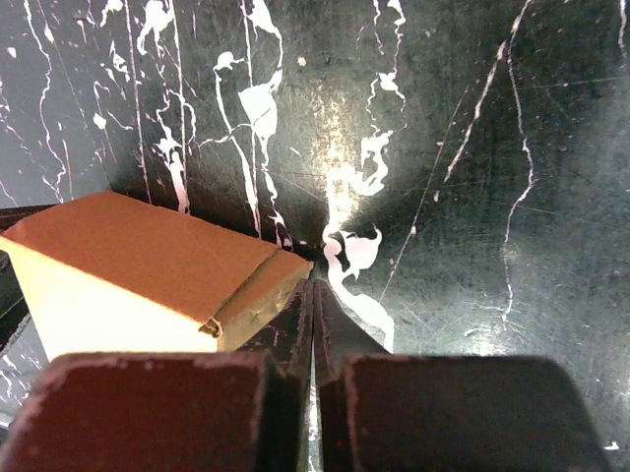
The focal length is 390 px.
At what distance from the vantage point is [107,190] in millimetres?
181

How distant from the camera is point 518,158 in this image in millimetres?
111

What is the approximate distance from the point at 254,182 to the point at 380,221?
51 millimetres

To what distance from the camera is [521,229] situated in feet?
0.392

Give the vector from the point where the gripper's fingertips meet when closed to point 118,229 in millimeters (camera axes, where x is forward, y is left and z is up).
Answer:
(0, 76, 24)

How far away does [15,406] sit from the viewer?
0.380 meters

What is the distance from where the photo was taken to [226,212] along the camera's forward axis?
16.1 cm

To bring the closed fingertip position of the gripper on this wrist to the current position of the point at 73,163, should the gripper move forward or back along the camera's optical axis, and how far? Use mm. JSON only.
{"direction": "forward", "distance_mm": 34}

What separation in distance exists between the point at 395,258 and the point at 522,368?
108mm

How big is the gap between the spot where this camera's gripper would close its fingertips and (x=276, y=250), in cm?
2.2

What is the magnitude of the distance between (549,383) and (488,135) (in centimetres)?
9.4

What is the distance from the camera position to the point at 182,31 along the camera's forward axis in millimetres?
131

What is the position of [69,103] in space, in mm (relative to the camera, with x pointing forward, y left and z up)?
(166, 109, 60)

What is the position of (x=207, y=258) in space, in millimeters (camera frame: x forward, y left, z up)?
(139, 40, -6)

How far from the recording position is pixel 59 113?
17.1 centimetres

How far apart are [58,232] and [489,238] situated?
0.504 ft

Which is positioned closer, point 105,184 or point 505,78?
point 505,78

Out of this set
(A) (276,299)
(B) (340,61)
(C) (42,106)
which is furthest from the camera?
(C) (42,106)

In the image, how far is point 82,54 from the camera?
15.2 centimetres

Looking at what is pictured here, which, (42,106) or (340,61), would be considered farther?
(42,106)

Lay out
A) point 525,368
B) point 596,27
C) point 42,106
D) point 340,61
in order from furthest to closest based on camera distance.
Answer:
point 42,106, point 340,61, point 596,27, point 525,368

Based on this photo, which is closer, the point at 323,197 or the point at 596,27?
the point at 596,27

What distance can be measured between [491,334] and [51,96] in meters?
0.208

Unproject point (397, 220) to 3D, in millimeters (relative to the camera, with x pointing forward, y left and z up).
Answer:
(134, -27, 7)

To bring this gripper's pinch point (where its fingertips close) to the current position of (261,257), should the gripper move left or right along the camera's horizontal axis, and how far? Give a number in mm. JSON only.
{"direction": "left", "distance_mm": 20}

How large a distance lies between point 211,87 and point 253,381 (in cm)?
12.8

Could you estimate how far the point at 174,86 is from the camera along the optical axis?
143 millimetres
